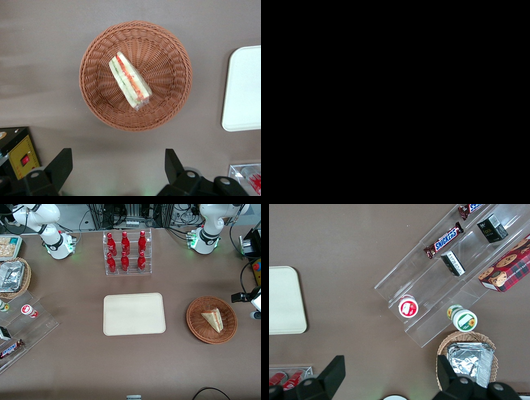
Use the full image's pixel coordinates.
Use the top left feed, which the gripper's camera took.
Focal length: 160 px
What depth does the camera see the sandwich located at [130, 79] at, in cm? About 36.5 centimeters
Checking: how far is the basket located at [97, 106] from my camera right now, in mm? About 451 millimeters
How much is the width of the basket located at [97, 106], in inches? About 11.5 inches
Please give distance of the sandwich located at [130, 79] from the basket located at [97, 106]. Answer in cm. About 14.1 centimeters
